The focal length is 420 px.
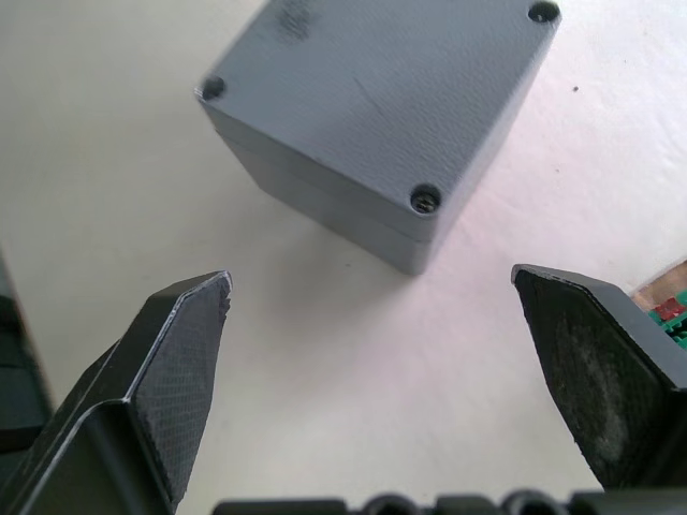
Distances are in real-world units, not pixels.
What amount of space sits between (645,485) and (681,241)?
0.378 feet

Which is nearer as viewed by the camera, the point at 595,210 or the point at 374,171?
the point at 374,171

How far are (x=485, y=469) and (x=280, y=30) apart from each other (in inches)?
5.63

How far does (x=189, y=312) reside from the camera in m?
0.078

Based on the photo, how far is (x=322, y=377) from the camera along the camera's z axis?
145mm

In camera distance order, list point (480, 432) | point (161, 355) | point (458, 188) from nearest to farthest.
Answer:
point (161, 355), point (458, 188), point (480, 432)

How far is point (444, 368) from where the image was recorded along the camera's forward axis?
0.462 feet

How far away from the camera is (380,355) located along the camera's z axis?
145 millimetres

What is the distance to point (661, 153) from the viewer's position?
0.153 m

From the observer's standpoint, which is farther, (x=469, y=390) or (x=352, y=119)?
(x=469, y=390)

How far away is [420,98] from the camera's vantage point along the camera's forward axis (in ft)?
0.343

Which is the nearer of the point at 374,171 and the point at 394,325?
the point at 374,171

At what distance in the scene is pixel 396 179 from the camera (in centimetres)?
9.8

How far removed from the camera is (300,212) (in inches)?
6.45

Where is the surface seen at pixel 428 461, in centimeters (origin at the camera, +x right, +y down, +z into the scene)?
(2.7, 6.6, 13.2)

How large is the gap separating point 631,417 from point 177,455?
2.85 inches

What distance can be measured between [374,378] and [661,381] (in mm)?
95

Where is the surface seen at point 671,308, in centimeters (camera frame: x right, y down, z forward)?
(10.5, 1.7, 13.2)

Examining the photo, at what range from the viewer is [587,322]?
0.073 metres

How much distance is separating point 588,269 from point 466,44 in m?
0.088

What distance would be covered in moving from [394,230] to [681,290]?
0.328 feet

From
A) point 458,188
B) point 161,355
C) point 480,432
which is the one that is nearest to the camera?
point 161,355

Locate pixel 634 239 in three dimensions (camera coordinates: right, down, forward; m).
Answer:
(0.102, -0.005, 0.145)
